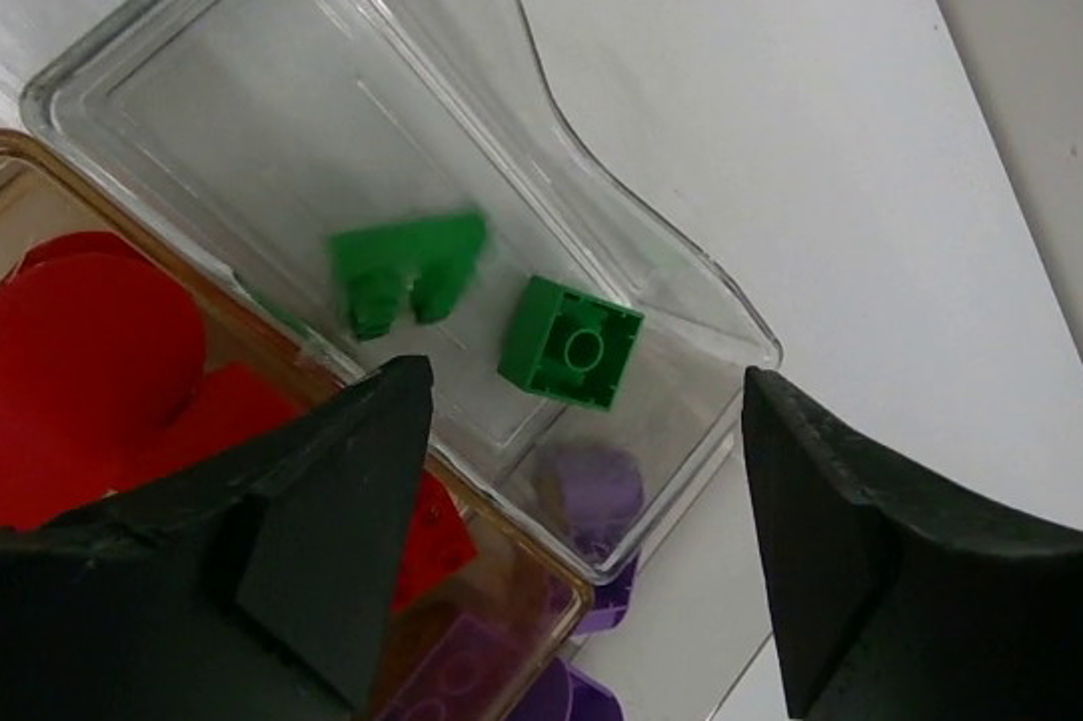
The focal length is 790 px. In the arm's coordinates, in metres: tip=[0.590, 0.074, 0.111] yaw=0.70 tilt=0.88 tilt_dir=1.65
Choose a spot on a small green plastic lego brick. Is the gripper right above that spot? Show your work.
Small green plastic lego brick: at (416, 264)
Going straight down, the gripper lands at: (412, 298)
Error right in the picture ≈ 0.002 m
Error up in the picture ≈ 0.010 m
Picture right, in the arm's axes = (cos(yaw), sin(yaw)) = (cos(0.70), sin(0.70)) = (0.765, 0.644)
Picture up, in the arm's axes = (-sin(yaw), cos(yaw)) = (-0.644, 0.765)
Move = error right * picture right + error up * picture up = 0.002 * (0.765, 0.644) + 0.010 * (-0.644, 0.765) = (-0.005, 0.009) m
Target = tip + move = (0.590, 0.074) + (-0.005, 0.009) = (0.585, 0.083) m
Length of the move = sqrt((-0.005)^2 + 0.009^2) = 0.010 m
Lined up (within 0.02 m)? 0.010 < 0.02, so yes
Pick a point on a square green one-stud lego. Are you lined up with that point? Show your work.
Square green one-stud lego: at (570, 340)
Going straight down, the gripper lands at: (412, 298)
Error right in the picture ≈ 0.040 m
Error up in the picture ≈ -0.013 m
Picture right, in the arm's axes = (cos(yaw), sin(yaw)) = (cos(0.70), sin(0.70)) = (0.765, 0.644)
Picture up, in the arm's axes = (-sin(yaw), cos(yaw)) = (-0.644, 0.765)
Move = error right * picture right + error up * picture up = 0.040 * (0.765, 0.644) + (-0.013) * (-0.644, 0.765) = (0.039, 0.016) m
Target = tip + move = (0.590, 0.074) + (0.039, 0.016) = (0.629, 0.090) m
Length of the move = sqrt(0.039^2 + 0.016^2) = 0.042 m
Lined up (within 0.02 m)? 0.042 >= 0.02, so no
